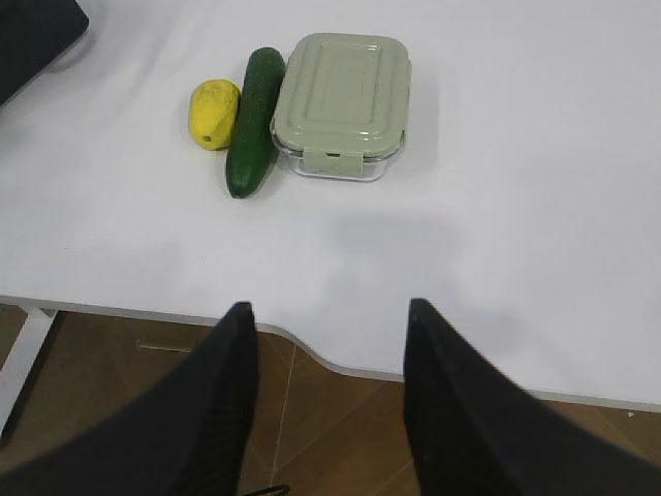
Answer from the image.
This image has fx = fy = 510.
**Question:** For someone behind the camera facing the same way, is the lemon on their left-hand side?
**Answer:** yes

**Question:** On a centred gripper, which side is a bumper pad against the lemon least needed, right or left?
**Answer:** right

**Question:** If the cucumber slid a bit leftward in the camera's view, would the room between it and the gripper become smaller or larger?
**Answer:** larger

**Question:** From the camera's perspective, should a hand pushing the cucumber sideways away from the gripper start on its right or left side?
**Answer:** right

